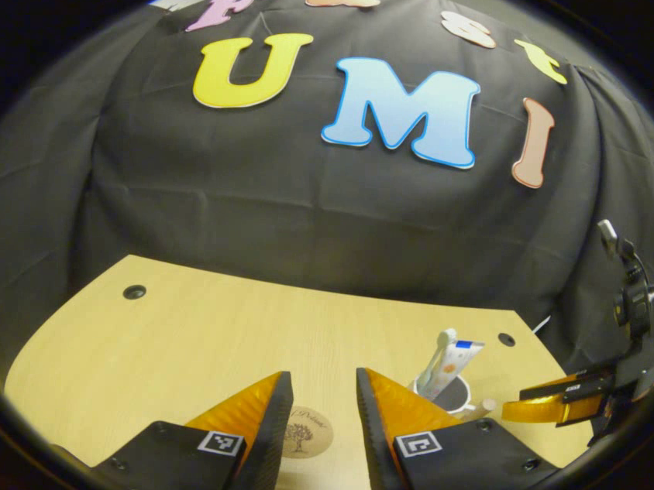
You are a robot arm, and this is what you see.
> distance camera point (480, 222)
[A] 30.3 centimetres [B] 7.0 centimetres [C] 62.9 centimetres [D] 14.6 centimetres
C
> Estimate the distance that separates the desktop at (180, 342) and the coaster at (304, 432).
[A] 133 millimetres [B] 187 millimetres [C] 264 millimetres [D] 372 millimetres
C
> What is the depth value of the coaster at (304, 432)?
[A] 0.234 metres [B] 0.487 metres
A
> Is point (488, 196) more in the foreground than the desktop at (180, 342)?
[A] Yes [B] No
B
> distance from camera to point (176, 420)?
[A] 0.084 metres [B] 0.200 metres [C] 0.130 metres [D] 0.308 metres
B
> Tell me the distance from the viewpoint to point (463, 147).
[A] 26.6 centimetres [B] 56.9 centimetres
B
